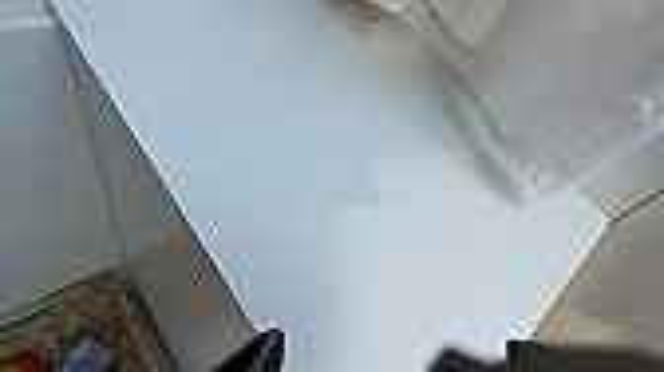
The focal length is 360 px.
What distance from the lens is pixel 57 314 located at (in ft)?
2.275

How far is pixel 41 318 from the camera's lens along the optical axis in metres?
0.683

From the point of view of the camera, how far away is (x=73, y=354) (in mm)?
693

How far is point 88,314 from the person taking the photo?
716mm

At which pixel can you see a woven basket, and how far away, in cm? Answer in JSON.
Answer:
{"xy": [69, 330], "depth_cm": 70.7}
